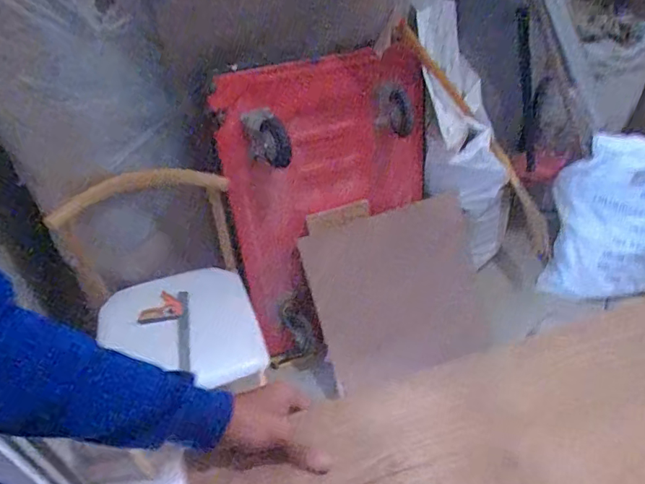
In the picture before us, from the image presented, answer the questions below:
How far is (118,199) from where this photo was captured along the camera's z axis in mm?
1254

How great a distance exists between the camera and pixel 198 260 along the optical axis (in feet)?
4.647

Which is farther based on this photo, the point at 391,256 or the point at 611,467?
the point at 391,256

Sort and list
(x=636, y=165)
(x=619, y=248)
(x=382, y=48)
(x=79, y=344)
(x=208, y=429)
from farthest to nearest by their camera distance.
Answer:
(x=619, y=248) > (x=636, y=165) > (x=382, y=48) > (x=208, y=429) > (x=79, y=344)

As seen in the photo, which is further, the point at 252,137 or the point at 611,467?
the point at 252,137

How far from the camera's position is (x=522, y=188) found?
168.1 centimetres

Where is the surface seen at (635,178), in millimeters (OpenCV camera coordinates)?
(931, -188, 1469)

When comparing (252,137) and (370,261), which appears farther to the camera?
(370,261)

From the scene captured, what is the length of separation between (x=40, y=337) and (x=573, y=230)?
169.1cm

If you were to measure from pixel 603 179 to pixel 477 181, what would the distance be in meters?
0.383

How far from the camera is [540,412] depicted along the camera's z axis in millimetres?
593

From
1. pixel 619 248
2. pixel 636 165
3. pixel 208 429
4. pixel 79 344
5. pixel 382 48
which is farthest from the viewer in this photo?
pixel 619 248

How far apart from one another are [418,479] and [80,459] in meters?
1.193

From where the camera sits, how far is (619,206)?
1573 mm

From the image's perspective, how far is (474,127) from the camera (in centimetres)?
144.9

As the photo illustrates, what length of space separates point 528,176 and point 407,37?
712mm

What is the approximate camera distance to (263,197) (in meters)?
1.409

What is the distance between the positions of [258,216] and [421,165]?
1.734ft

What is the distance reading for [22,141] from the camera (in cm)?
108.6

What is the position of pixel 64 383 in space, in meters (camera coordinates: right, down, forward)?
(-0.230, 0.127, 0.467)

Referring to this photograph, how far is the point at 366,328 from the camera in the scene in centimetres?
189.0

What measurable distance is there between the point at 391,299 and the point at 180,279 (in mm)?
806

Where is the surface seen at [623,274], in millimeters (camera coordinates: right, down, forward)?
(1021, 111, 1679)
